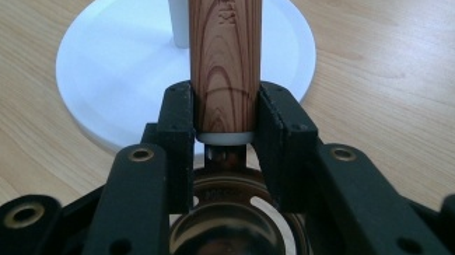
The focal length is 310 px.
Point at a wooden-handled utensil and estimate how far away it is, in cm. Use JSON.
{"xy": [226, 20], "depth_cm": 9.4}
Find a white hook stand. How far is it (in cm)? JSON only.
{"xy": [121, 62], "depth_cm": 23.9}
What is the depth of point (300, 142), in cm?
7.5
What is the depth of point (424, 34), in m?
0.262
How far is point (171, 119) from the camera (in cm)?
8.0
